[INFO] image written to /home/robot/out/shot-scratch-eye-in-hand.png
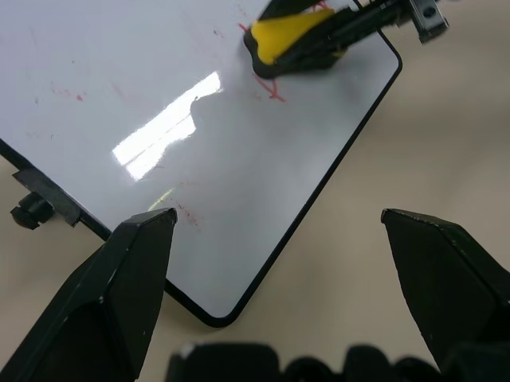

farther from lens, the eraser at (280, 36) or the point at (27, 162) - the eraser at (280, 36)
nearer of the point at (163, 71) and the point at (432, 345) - the point at (432, 345)
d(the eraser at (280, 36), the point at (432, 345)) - 181 mm
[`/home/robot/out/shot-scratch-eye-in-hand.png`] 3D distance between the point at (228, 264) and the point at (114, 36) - 140 mm
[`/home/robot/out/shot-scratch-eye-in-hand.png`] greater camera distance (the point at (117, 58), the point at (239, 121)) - the point at (239, 121)
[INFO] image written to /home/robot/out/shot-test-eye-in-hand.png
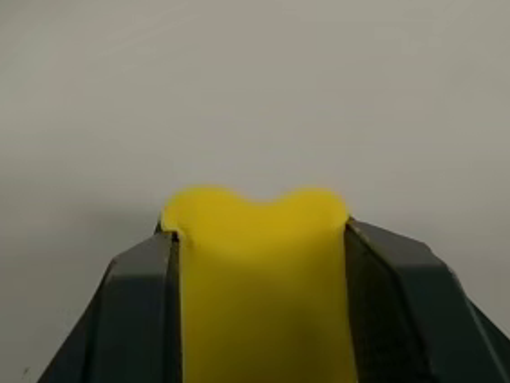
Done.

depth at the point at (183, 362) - 90 mm
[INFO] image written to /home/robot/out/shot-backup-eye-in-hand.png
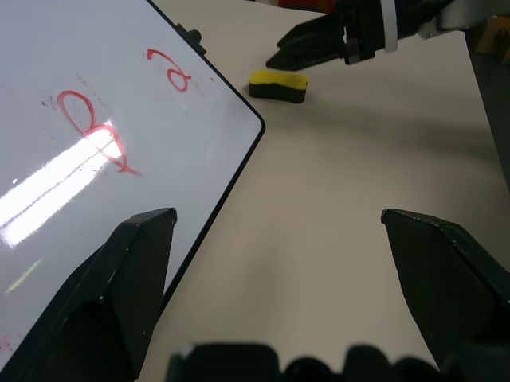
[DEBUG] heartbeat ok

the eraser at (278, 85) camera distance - 347 mm
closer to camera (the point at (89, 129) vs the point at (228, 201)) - the point at (89, 129)
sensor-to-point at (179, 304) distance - 191 mm
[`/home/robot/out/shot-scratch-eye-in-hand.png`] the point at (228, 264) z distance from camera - 174 mm
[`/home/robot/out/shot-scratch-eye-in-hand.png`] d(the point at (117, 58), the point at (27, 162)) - 72 mm
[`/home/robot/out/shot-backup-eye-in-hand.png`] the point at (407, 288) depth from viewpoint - 87 mm
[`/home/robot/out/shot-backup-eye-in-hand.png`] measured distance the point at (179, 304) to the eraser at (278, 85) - 254 mm
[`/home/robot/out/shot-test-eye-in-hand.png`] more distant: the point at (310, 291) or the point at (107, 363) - the point at (310, 291)
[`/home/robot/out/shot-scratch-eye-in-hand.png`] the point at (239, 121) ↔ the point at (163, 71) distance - 53 mm
